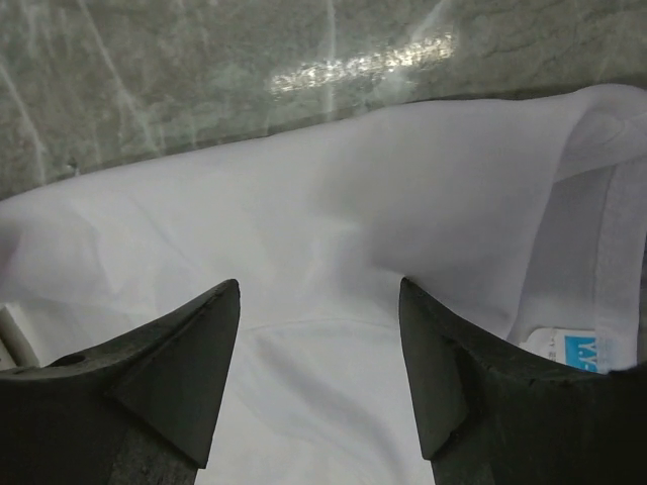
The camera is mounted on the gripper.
**Question:** Which answer, right or left, is the true side of the gripper where the neck label at pixel 581,349 sits in the camera view?
**Answer:** right

**Question:** Swiping the neck label at pixel 581,349 away from the gripper: right or left, from the camera's view?
**Answer:** right

